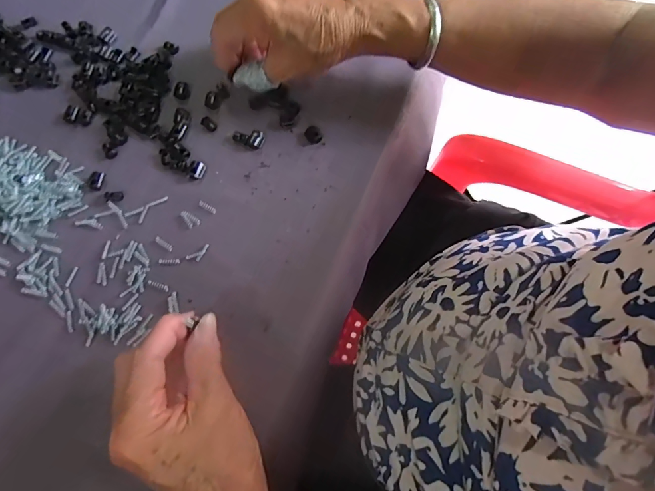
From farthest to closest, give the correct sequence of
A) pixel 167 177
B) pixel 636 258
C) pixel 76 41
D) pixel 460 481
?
pixel 76 41 > pixel 167 177 > pixel 460 481 > pixel 636 258

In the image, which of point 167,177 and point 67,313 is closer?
point 67,313

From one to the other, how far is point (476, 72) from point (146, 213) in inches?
12.01

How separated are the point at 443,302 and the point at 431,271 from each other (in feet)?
0.177

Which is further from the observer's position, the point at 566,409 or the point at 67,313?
the point at 67,313

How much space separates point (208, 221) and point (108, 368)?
0.131 m

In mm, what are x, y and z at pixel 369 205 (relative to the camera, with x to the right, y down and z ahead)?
(37, -36, 354)

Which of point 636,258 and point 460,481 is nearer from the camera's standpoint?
point 636,258

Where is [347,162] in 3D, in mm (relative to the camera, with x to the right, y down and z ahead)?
(18, -74, 350)

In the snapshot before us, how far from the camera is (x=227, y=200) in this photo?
333mm

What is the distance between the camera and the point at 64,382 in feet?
0.911

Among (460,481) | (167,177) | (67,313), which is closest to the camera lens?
(460,481)

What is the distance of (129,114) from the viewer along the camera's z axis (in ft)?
1.159

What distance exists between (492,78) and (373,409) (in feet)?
0.987

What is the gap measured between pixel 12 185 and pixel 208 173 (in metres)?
0.153

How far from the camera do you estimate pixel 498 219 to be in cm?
41.3

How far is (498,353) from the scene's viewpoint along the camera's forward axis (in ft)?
0.813

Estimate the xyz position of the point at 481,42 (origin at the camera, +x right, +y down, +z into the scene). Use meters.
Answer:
(0.124, -0.164, 0.318)

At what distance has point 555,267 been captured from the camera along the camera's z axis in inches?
10.89

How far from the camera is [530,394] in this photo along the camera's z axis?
20.9 cm

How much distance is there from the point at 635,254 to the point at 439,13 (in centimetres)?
22.5

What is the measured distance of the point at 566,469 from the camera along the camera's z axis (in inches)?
7.16

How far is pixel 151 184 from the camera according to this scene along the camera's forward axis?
33.3cm
